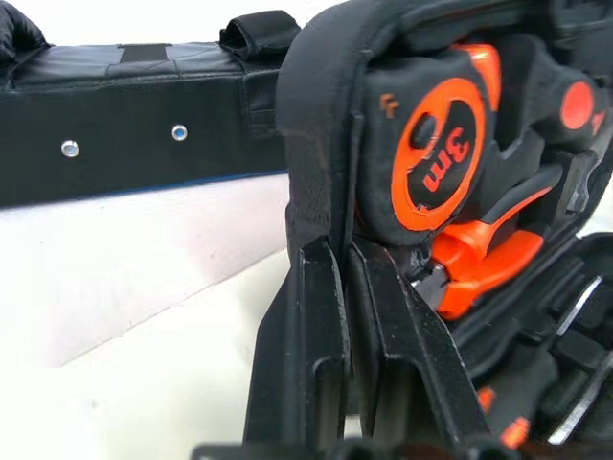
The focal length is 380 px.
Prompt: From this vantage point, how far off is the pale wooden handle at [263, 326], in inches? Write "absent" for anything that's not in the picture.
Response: absent

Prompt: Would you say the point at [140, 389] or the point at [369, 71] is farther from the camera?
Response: The point at [140, 389] sits farther back.

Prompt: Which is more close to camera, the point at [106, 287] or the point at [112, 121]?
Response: the point at [106, 287]

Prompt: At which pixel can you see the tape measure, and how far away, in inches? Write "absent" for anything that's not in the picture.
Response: [435, 159], 3.8 inches

